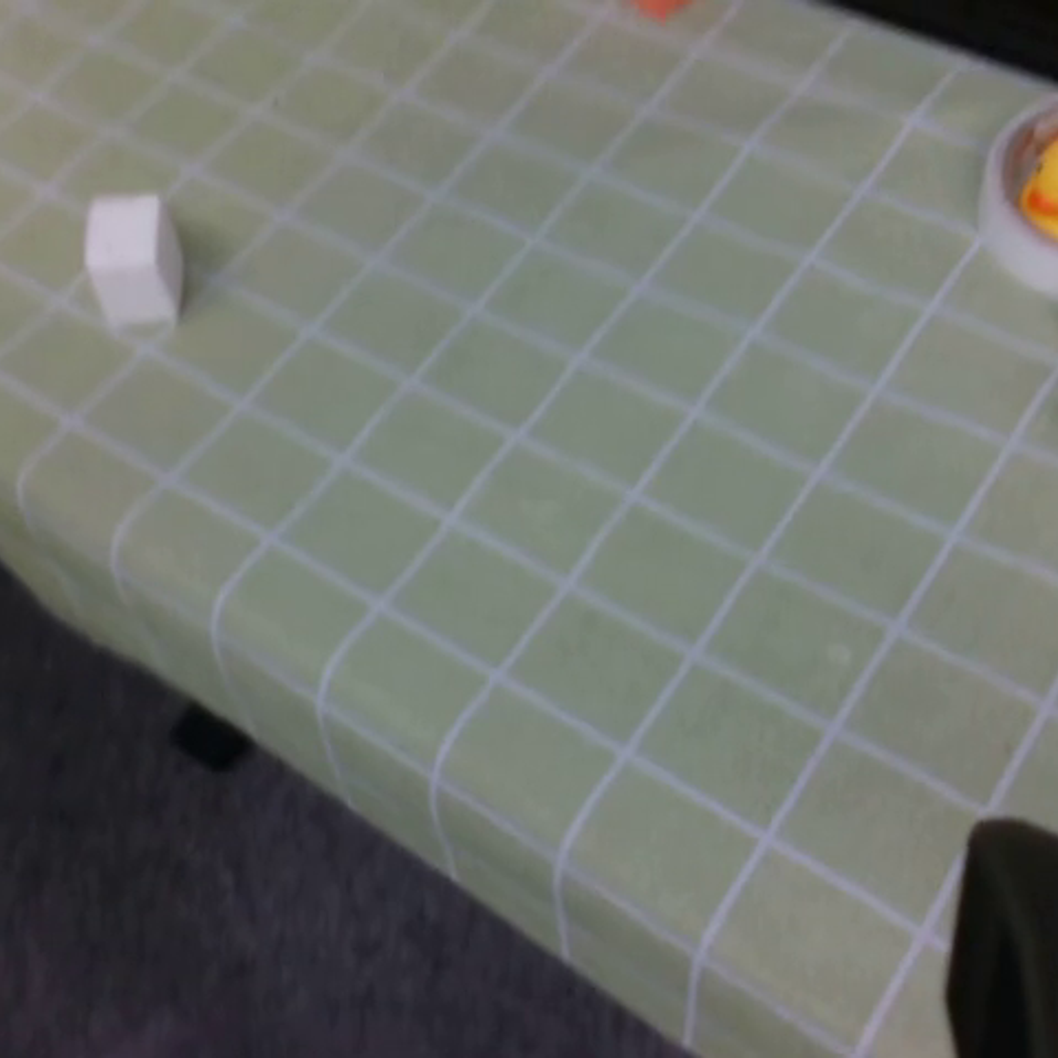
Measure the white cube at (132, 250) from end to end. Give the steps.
Real size: about 4.6 cm
Edges: (130, 197), (136, 323)
Size in the image = sqrt((136 - 130)^2 + (323 - 197)^2) = 126 px
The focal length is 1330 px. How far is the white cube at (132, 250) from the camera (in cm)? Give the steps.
Depth = focal length * real size / size in the image = 1330 * 4.6 / 126 = 48.6 cm
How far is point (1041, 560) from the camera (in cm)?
42.2
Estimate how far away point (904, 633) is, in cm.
41.5
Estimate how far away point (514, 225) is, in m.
0.52
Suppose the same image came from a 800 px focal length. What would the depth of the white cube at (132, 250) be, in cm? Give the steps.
Depth = focal length * real size / size in the image = 800 * 4.6 / 126 = 29.2 cm
